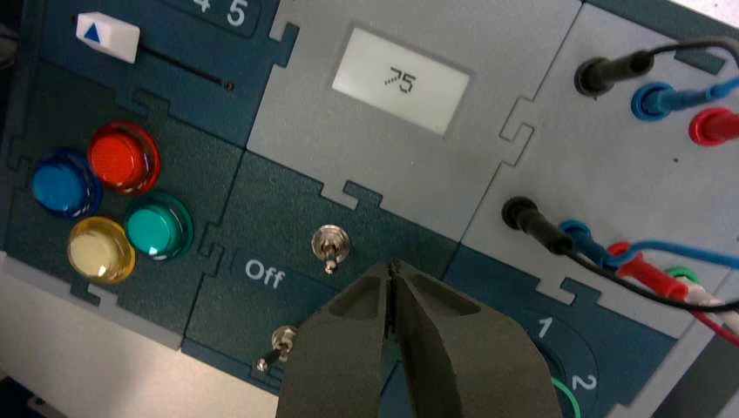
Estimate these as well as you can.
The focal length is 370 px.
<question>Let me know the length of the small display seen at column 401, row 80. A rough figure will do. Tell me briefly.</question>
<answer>5 cm.</answer>
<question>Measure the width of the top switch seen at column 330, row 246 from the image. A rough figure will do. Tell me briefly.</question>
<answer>About 2 cm.</answer>
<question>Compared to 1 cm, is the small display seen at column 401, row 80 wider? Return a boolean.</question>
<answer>true</answer>
